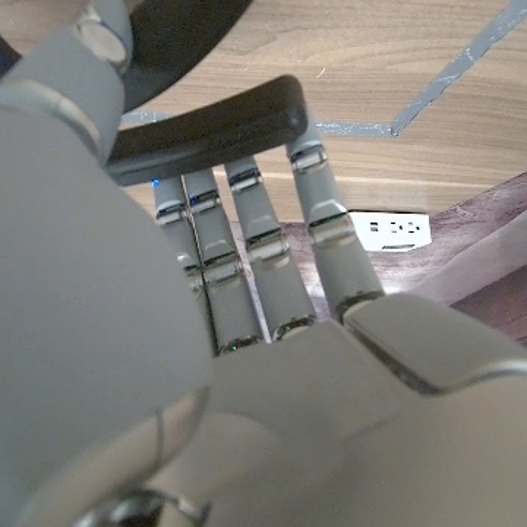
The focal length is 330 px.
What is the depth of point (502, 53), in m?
0.228
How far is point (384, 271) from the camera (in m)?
0.600
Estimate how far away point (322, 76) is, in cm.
24.8
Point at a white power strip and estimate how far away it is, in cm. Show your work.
Pixel: (391, 232)
Opposite edges: (390, 212), (390, 251)
Span in pixels = 251 - 212 = 39 px
Actual span: about 5.8 cm
Distance from the camera = focal length * actual span / span in pixels = 330 * 5.8 / 39 = 49.1 cm
